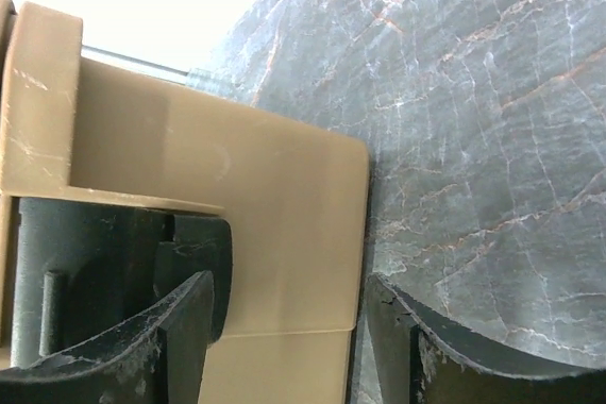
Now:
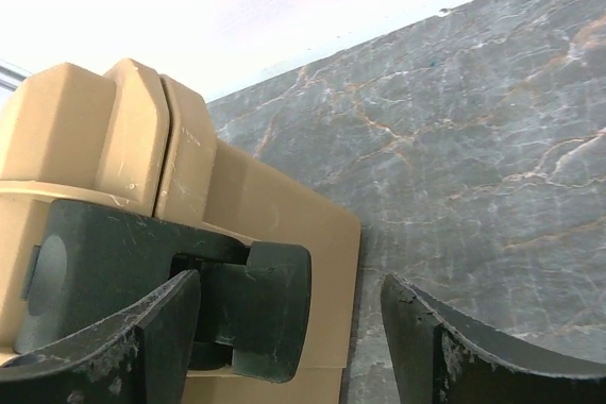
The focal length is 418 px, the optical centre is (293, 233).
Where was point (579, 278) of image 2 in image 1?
[597, 126]
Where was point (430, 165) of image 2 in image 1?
[420, 25]
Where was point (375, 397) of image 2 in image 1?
hidden
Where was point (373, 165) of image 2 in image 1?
[365, 45]
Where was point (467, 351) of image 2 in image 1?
on the gripper
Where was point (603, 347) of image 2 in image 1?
out of view
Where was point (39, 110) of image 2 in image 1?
out of view
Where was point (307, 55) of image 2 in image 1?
out of view
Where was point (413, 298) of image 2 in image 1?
on the gripper
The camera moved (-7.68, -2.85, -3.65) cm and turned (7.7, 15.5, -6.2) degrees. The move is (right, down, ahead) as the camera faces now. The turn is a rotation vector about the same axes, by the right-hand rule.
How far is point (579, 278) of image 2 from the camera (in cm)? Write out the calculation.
Same point in image 1: (597, 126)
Lens distortion: small
Without the rotation = (597, 126) rotated by (-7.7, -15.5, 6.2) degrees = (451, 217)
Parallax in x = 451 - 579 = -128 px
Pixels from centre = 451 - 293 = 158 px
Depth = (focal length · move right - pixels from centre · move ahead) / parallax = (418 · (-7.68) - 158 · (-3.65)) / (-128) = (-3210.24 - (-576.7)) / (-128) = -2633.54 / (-128) = 20.6 cm
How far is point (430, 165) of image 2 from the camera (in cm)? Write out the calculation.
Same point in image 1: (420, 25)
Lens distortion: small
Without the rotation = (420, 25) rotated by (-7.7, -15.5, 6.2) degrees = (316, 106)
Parallax in x = 316 - 430 = -114 px
Pixels from centre = 316 - 293 = 23 px
Depth = (focal length · move right - pixels from centre · move ahead) / parallax = (418 · (-7.68) - 23 · (-3.65)) / (-114) = (-3210.24 - (-83.95)) / (-114) = -3126.29 / (-114) = 27.4 cm
